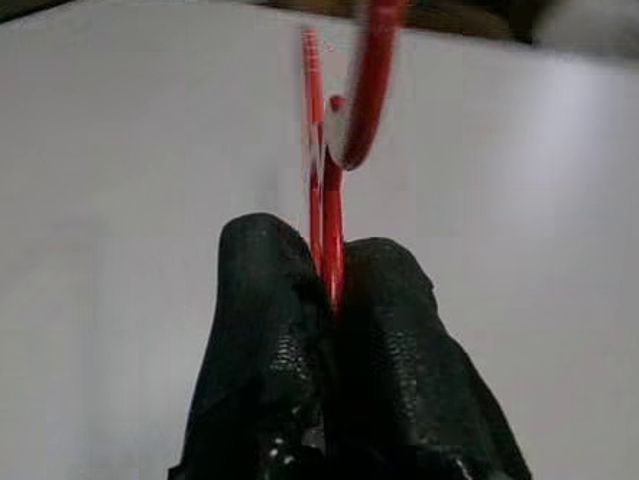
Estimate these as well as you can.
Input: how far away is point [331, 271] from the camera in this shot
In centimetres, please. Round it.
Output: 9 centimetres
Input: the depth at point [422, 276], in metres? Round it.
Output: 0.09 metres
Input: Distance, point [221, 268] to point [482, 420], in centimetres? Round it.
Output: 4 centimetres
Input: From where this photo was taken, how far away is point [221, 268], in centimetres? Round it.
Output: 8 centimetres
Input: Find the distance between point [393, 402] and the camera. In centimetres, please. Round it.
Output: 6 centimetres
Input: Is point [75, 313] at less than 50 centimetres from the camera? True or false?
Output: true
